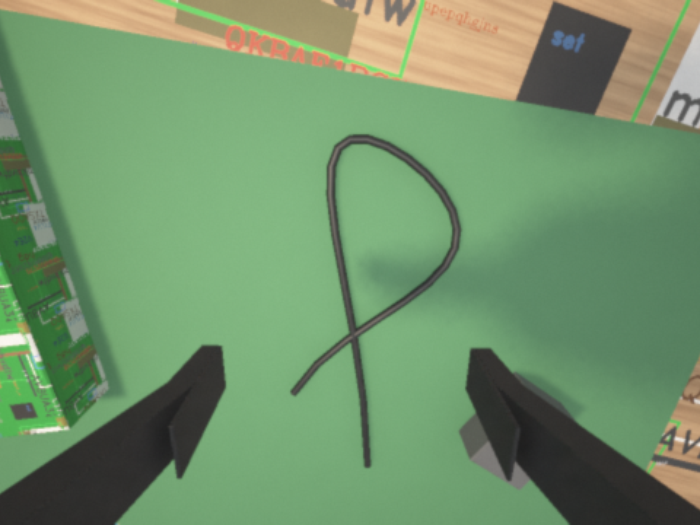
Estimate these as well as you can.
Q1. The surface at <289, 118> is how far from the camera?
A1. ~18.6 cm

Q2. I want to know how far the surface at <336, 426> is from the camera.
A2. ~23.7 cm

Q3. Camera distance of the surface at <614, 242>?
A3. ~20.5 cm

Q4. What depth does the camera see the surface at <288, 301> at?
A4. ~21.3 cm

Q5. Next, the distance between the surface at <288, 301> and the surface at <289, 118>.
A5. ~9.3 cm

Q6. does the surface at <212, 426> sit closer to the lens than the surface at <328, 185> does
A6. No

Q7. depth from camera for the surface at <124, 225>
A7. ~20.0 cm

